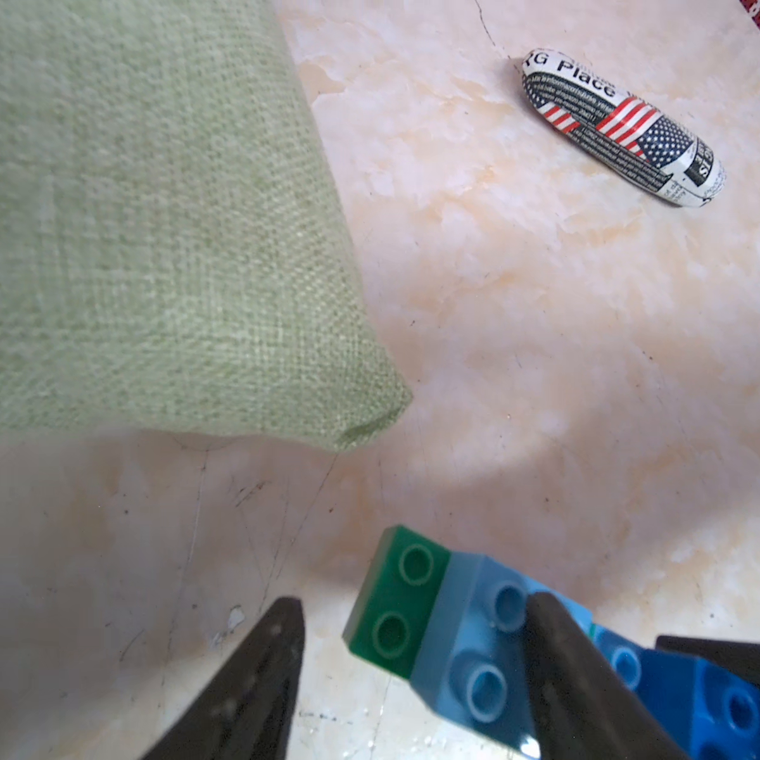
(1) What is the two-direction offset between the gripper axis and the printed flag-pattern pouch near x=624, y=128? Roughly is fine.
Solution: 140 millimeters right and 97 millimeters up
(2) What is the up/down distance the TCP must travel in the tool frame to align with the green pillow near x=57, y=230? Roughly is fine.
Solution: 76 millimeters up
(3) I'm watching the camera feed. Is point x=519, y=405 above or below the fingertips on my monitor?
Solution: above
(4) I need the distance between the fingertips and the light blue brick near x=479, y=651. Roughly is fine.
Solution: 16 millimeters
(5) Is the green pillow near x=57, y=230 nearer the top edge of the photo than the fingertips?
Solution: yes
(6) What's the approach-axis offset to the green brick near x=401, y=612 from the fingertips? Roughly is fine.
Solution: 8 millimeters
